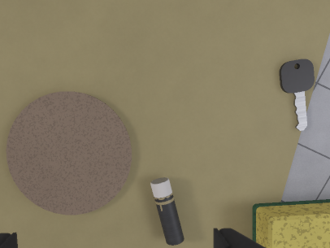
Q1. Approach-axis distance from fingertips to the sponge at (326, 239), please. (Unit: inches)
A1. 3 in

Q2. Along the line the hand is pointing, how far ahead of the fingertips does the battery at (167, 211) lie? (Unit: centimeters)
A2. 9 cm

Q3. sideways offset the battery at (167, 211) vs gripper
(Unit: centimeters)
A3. 3 cm to the right

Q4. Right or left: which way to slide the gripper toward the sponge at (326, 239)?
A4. Right

